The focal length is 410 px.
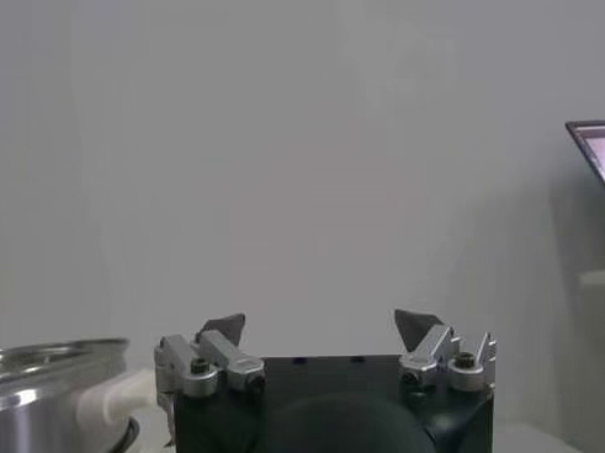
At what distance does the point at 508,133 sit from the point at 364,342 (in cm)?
42.6

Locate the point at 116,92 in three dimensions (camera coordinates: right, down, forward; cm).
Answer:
(-29.8, -21.4, 65.7)

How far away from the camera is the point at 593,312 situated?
64.4 cm

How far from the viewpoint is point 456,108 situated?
678mm

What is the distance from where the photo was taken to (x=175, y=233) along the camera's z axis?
643 millimetres

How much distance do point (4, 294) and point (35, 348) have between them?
27.1 cm

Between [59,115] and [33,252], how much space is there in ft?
0.74

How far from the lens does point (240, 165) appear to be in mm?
660

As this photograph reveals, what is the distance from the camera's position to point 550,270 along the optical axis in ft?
2.14

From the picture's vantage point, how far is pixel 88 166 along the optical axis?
0.66 meters

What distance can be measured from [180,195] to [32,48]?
0.33 meters

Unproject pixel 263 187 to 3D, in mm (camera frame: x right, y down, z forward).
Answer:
(-63, -62, 656)

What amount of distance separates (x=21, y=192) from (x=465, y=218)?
2.335 feet

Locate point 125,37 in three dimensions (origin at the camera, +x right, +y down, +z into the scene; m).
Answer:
(-0.285, -0.303, 0.659)

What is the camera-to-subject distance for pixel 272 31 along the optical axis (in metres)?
0.67

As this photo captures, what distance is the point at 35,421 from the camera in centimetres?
23.0

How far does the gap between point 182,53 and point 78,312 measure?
441mm

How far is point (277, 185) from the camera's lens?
0.66 meters
